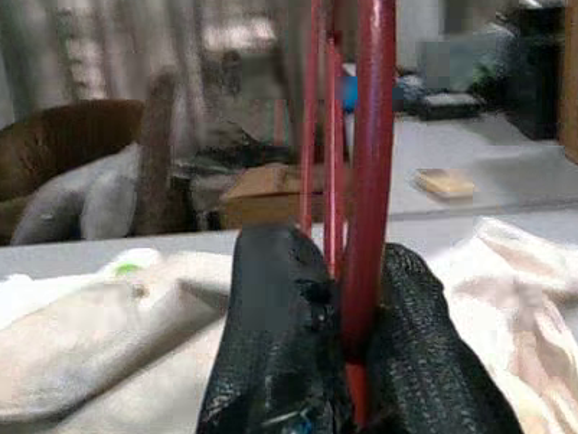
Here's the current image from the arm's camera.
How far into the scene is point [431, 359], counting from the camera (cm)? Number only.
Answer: 6.4
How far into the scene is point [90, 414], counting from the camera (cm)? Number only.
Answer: 32.2
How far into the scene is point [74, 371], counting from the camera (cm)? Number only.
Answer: 34.1
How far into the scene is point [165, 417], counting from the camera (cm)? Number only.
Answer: 31.1
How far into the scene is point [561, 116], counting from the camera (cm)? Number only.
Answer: 99.0
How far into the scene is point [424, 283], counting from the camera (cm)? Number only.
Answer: 7.8
